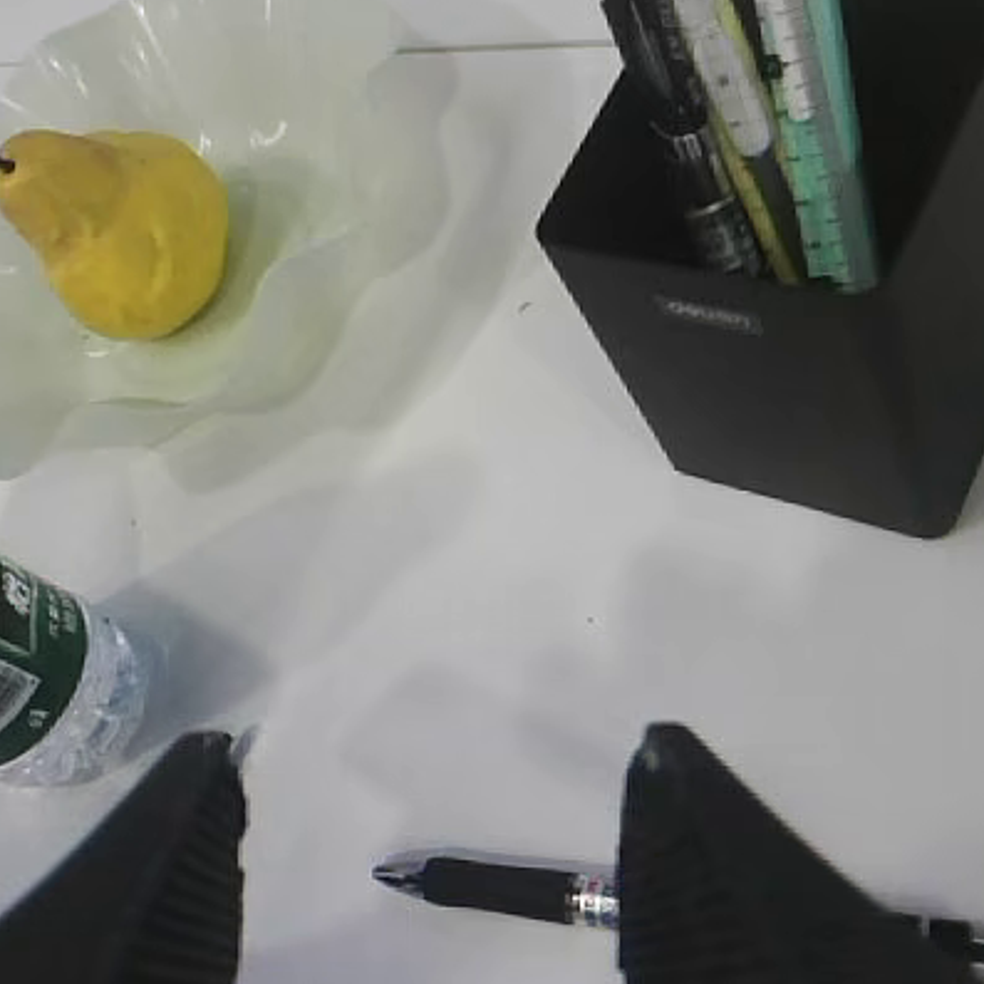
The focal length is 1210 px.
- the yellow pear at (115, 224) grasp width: 7.1 centimetres
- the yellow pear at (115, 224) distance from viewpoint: 41.0 centimetres
